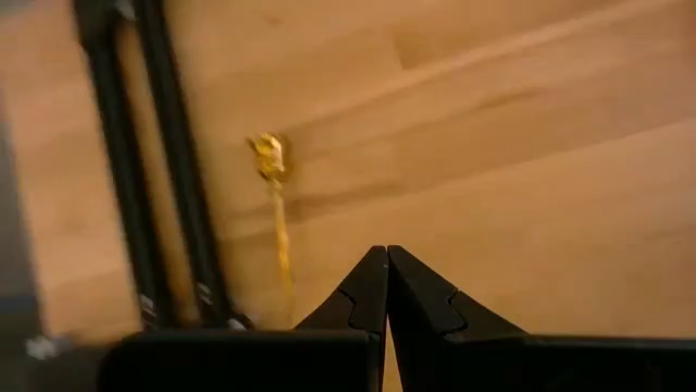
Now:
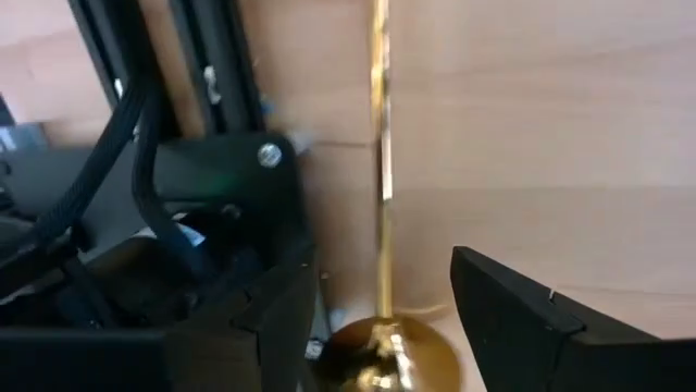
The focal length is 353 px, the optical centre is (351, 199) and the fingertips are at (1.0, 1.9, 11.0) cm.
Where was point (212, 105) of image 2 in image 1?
[207, 304]
